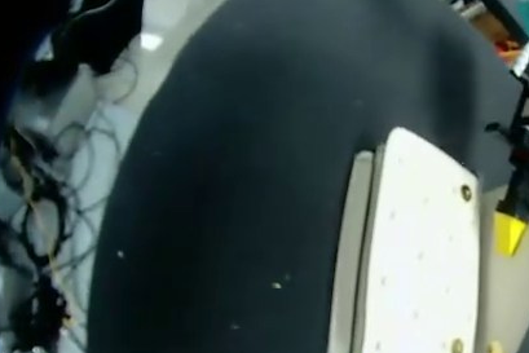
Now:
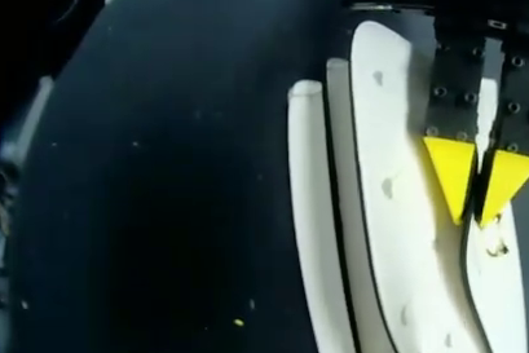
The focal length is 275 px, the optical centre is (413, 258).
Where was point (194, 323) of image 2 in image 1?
[250, 282]
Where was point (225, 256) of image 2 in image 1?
[275, 246]
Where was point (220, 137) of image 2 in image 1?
[276, 175]
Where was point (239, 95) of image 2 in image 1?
[288, 148]
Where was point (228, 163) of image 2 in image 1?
[281, 192]
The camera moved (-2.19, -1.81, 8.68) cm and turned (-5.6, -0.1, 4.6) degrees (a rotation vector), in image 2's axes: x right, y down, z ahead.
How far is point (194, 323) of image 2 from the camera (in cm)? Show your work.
In image 1: (250, 282)
Lens distortion: too large to triangulate
Depth by eye ≈ 8.8 cm
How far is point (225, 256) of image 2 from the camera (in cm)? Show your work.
In image 1: (275, 246)
Lens distortion: too large to triangulate
Depth by eye ≈ 10.0 cm
